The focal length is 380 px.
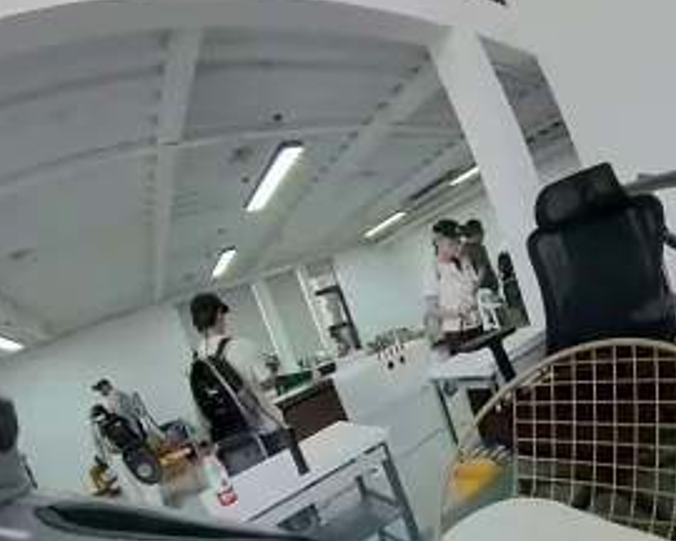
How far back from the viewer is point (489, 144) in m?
2.167

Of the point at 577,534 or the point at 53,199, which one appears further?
the point at 53,199

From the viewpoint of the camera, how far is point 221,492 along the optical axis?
1.001 m

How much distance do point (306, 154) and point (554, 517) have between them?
3.812m

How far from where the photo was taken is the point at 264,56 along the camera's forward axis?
2316mm

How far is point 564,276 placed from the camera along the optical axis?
4.074ft

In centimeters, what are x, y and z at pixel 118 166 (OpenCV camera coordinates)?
(-162.3, -83.7, 272.5)

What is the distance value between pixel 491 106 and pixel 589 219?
4.098ft

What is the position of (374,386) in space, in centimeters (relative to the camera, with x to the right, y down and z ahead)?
(42.2, 134.8, 425.2)

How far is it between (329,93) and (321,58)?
45.2cm

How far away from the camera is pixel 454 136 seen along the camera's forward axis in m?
4.614

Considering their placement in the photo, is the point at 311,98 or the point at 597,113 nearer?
the point at 597,113

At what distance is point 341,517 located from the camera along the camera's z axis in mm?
1349

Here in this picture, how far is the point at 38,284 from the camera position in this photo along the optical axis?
3.745m

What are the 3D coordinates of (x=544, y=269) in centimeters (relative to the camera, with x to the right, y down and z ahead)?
(76.4, -3.3, 131.6)

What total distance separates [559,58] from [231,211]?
3601mm

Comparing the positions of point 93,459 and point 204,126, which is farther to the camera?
point 93,459

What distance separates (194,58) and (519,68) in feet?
8.072

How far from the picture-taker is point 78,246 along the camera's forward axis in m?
3.526

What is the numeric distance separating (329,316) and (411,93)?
12.024ft

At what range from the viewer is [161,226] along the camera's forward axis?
3686mm

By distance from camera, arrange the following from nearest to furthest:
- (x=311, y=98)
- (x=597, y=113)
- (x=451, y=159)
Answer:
(x=597, y=113) → (x=311, y=98) → (x=451, y=159)

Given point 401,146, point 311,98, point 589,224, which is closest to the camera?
point 589,224
